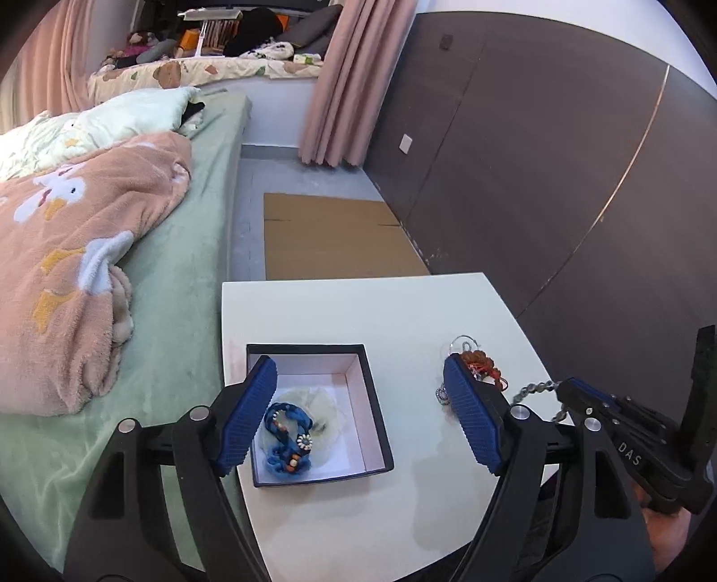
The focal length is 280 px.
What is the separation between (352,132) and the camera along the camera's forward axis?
4.997ft

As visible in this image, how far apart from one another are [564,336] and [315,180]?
146.4 cm

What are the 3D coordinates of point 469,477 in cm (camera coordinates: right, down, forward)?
(12.0, 20.6, 22.8)

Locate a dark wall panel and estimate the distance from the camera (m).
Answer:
(560, 179), 0.594 m

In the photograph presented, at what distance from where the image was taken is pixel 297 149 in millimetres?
1587

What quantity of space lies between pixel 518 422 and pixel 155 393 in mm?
289

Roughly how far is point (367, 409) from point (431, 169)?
116.8 centimetres

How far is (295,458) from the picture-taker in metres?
0.179

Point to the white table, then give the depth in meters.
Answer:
(359,305), 0.358 meters

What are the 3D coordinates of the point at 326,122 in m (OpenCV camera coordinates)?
(-0.188, -0.946, 1.375)

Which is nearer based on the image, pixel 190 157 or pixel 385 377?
pixel 385 377

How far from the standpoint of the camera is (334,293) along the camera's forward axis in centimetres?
35.9

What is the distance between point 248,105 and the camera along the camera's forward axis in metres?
1.089

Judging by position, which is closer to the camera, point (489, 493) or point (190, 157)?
point (489, 493)

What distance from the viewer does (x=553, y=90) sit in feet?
1.724

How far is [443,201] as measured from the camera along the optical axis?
109.1cm

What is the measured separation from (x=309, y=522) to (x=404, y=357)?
0.707 feet

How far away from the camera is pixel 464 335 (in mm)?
372

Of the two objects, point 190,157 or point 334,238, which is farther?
point 334,238

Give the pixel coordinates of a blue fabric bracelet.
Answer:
(287, 441)
